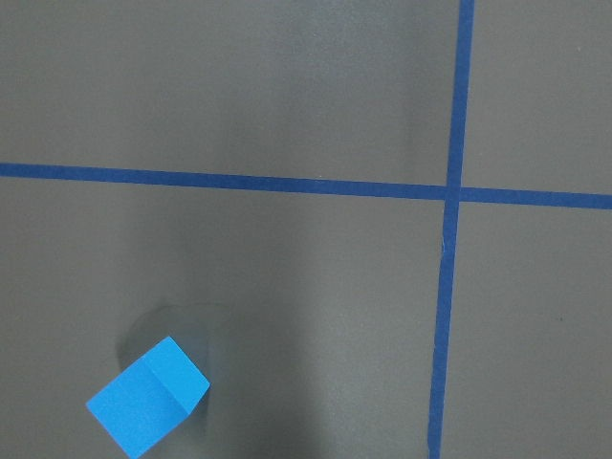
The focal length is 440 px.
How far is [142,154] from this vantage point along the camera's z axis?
325 mm

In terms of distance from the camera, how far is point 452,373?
320mm

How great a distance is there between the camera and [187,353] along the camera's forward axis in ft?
1.085

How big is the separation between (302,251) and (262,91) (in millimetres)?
119

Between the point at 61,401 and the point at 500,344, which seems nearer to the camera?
the point at 500,344

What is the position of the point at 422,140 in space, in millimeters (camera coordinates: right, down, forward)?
(82, -62, 313)

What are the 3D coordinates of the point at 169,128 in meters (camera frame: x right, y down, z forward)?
(-0.100, -0.073, 0.323)

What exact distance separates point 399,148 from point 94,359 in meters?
0.277

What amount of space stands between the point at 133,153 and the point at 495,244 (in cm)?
27.1

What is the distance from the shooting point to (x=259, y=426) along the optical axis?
0.331 metres

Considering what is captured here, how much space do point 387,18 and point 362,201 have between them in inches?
5.08

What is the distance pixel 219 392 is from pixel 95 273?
0.129 m

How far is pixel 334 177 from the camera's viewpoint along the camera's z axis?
0.318 m

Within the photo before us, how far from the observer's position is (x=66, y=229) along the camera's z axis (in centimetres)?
33.1

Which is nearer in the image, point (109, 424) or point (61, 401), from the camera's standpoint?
point (109, 424)

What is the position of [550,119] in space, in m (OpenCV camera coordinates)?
(0.170, -0.076, 0.306)

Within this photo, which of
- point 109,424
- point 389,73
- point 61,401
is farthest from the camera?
point 61,401

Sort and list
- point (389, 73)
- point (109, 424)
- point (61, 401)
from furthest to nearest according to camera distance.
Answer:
point (61, 401) > point (389, 73) > point (109, 424)

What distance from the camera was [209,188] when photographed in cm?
32.3

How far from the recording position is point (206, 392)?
33.2cm

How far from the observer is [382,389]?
1.063 ft

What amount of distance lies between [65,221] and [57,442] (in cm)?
17.2
